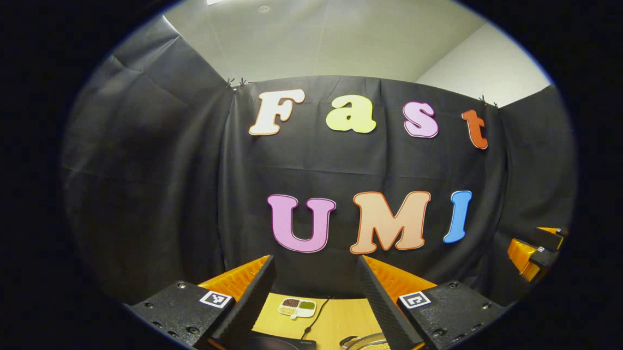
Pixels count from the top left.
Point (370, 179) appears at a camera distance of seventy-five centimetres.
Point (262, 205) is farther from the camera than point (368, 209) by thirteen centimetres.
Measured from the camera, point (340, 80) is eighty-eight centimetres away.
